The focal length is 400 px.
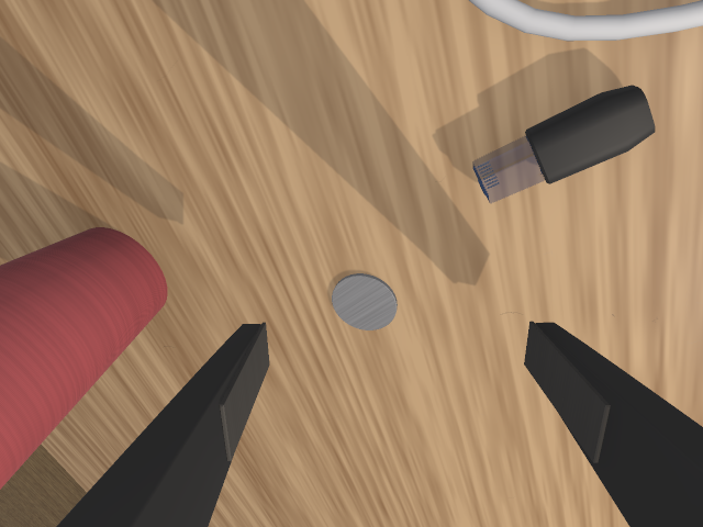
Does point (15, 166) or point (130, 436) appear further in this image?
point (130, 436)

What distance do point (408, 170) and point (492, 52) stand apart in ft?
0.124

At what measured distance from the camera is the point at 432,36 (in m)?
0.104

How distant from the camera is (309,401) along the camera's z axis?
19.1cm

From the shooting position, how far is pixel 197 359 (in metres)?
0.197

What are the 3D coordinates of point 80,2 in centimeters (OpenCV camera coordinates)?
(-8.3, -8.0, 12.3)

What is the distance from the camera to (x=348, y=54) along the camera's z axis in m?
0.111

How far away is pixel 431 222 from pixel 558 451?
11.6 cm

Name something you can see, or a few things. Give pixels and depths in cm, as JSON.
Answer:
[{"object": "coin", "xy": [365, 302], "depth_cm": 15.0}, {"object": "plug", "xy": [568, 143], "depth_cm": 9.6}]

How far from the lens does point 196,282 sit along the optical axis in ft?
0.559

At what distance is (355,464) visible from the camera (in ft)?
0.680

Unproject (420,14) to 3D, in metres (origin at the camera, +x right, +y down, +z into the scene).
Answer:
(0.018, -0.064, 0.102)

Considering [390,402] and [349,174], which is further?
[390,402]

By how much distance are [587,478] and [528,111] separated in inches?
6.12

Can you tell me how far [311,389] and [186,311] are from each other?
0.068 meters

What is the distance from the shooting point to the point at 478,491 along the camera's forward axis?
0.193m

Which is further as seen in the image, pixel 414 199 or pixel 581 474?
pixel 581 474

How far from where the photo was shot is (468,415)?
0.169 meters
